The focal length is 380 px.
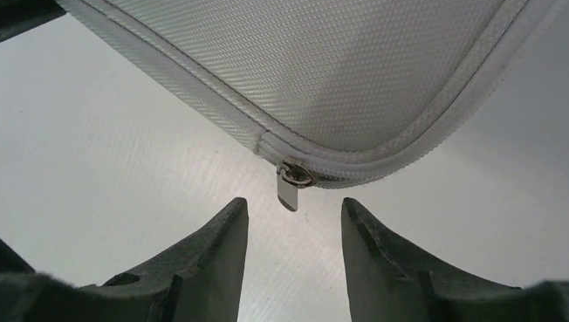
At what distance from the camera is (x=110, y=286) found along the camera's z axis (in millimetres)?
68

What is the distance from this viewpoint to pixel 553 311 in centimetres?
3.2

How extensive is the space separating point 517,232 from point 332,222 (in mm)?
97

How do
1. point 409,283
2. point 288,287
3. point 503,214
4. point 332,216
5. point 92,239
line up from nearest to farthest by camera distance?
1. point 409,283
2. point 503,214
3. point 332,216
4. point 288,287
5. point 92,239

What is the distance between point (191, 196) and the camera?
259 millimetres

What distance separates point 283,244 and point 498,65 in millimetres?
175

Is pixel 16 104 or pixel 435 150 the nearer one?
pixel 435 150

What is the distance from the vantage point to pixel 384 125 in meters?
0.104

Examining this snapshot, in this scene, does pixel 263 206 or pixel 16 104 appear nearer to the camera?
pixel 263 206

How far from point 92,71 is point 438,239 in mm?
256

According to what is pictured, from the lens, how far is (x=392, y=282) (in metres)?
0.071

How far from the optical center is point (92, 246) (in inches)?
12.18

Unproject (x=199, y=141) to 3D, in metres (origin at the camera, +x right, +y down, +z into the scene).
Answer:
(-0.055, -0.013, 0.248)

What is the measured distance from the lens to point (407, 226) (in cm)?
20.5

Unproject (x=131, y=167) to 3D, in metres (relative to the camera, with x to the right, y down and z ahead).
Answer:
(-0.111, 0.004, 0.275)

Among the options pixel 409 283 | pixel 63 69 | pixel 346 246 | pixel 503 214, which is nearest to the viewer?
pixel 409 283

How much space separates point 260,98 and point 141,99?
0.556ft

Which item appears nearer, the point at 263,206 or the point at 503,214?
the point at 503,214

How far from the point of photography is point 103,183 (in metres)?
0.290

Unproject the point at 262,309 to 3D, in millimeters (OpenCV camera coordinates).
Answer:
(-15, 101, 255)

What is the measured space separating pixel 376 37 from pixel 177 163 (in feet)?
0.625

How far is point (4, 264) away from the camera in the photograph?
36.8 centimetres

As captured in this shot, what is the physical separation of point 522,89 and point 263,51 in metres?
0.132
